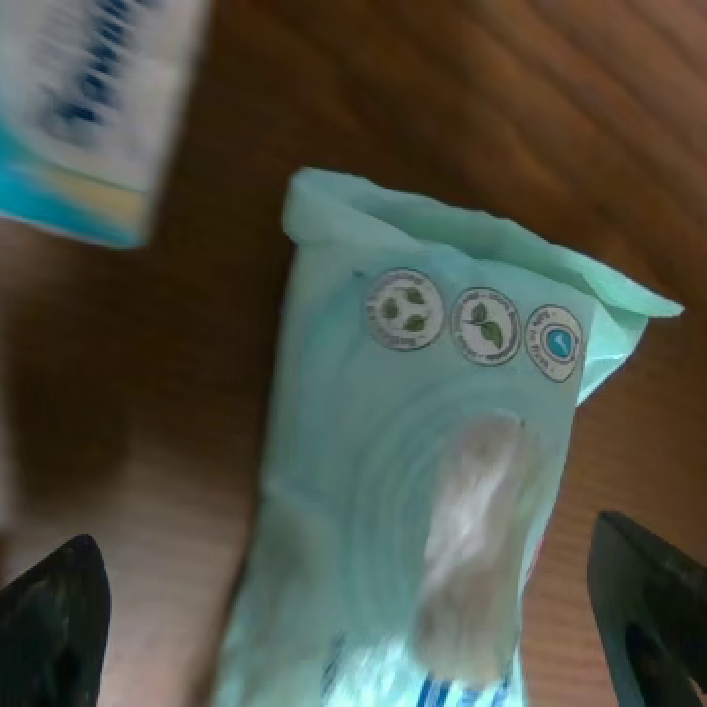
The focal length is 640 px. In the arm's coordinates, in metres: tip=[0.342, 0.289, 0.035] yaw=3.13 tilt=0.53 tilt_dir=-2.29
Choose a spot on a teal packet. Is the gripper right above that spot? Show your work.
Teal packet: at (460, 325)
Spot straight below the gripper: (299, 552)
Offset right in the image ≈ 0.028 m
Offset up in the image ≈ 0.039 m
Image right, in the arm's axes = (cos(yaw), sin(yaw)) = (cos(3.13), sin(3.13)) = (-1.000, 0.012)
Image up, in the arm's axes = (-sin(yaw), cos(yaw)) = (-0.012, -1.000)
Move = offset right * image right + offset up * image up = 0.028 * (-1.000, 0.012) + 0.039 * (-0.012, -1.000) = (-0.028, -0.039) m
New position = tip + move = (0.342, 0.289) + (-0.028, -0.039) = (0.314, 0.250) m
Length of the move = sqrt((-0.028)^2 + (-0.039)^2) = 0.048 m
Lined up (within 0.02 m)? 0.048 >= 0.02, so no
